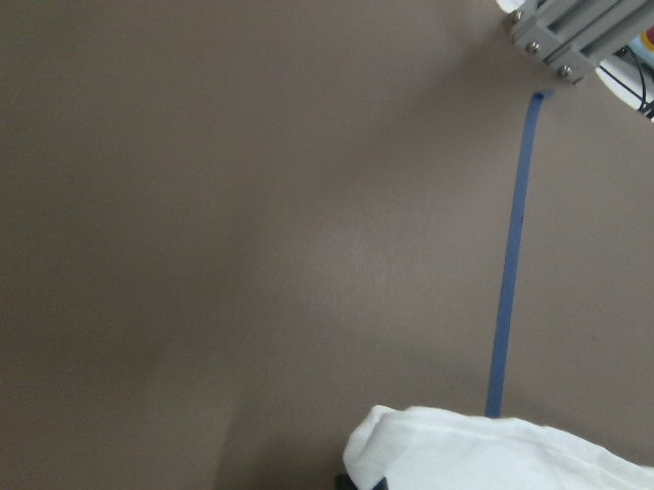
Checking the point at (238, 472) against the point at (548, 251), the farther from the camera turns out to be the point at (548, 251).
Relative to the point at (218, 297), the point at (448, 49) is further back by 11.3 centimeters.
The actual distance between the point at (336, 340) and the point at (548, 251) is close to 16.5 centimeters.
